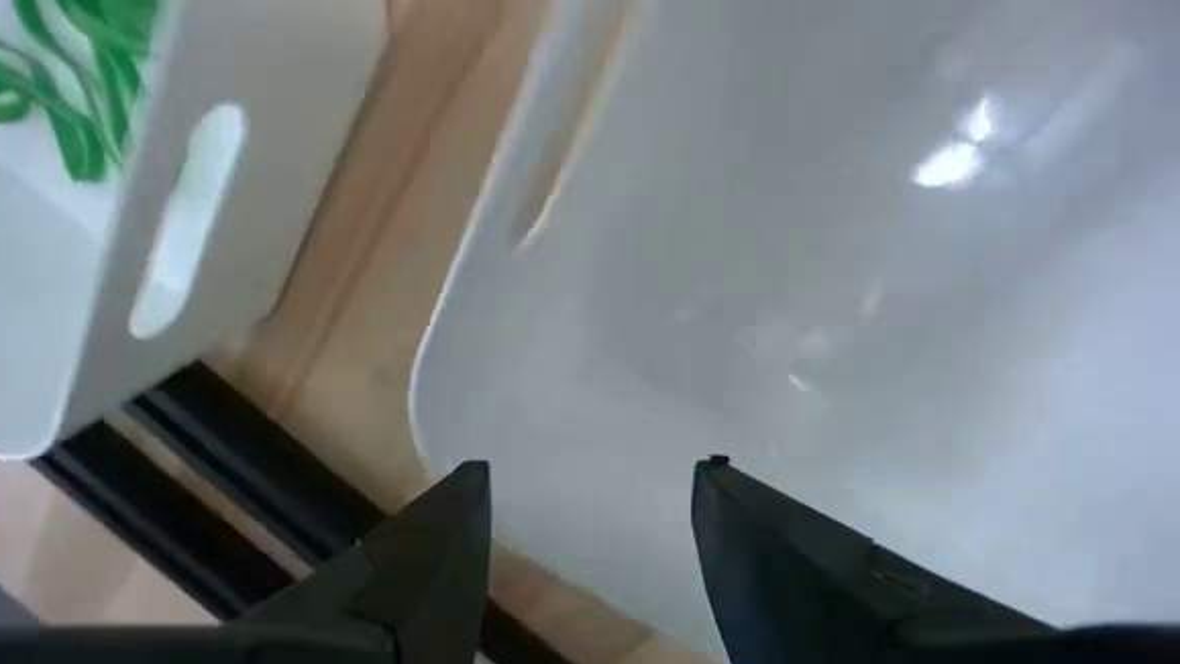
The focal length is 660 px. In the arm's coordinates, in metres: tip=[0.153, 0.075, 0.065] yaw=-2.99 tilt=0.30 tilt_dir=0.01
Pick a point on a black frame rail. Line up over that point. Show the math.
Black frame rail: at (231, 445)
Where the gripper would land: (655, 360)
Gap right in the picture: about -0.137 m
Gap up in the picture: about -0.037 m
Picture right, in the arm's axes = (cos(yaw), sin(yaw)) = (cos(-2.99), sin(-2.99)) = (-0.989, -0.151)
Picture up, in the arm's axes = (-sin(yaw), cos(yaw)) = (0.151, -0.989)
Move = gap right * picture right + gap up * picture up = -0.137 * (-0.989, -0.151) + (-0.037) * (0.151, -0.989) = (0.130, 0.057) m
New position = tip + move = (0.153, 0.075) + (0.130, 0.057) = (0.283, 0.132) m
Distance to move = sqrt(0.130^2 + 0.057^2) = 0.142 m
Lined up to begin with (within 0.02 m)? 0.142 >= 0.02, so no
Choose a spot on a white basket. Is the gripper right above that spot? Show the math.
White basket: at (64, 286)
Where the gripper would land: (655, 360)
Gap right in the picture: about -0.205 m
Gap up in the picture: about 0.013 m
Picture right, in the arm's axes = (cos(yaw), sin(yaw)) = (cos(-2.99), sin(-2.99)) = (-0.989, -0.151)
Picture up, in the arm's axes = (-sin(yaw), cos(yaw)) = (0.151, -0.989)
Move = gap right * picture right + gap up * picture up = -0.205 * (-0.989, -0.151) + 0.013 * (0.151, -0.989) = (0.205, 0.018) m
New position = tip + move = (0.153, 0.075) + (0.205, 0.018) = (0.358, 0.093) m
Distance to move = sqrt(0.205^2 + 0.018^2) = 0.206 m
Lined up (within 0.02 m)? 0.206 >= 0.02, so no
